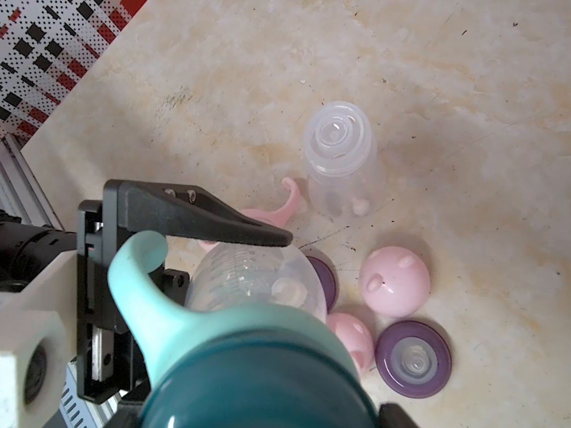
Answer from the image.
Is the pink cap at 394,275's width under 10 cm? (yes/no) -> yes
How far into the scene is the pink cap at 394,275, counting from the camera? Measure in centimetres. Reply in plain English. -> About 30.9 cm.
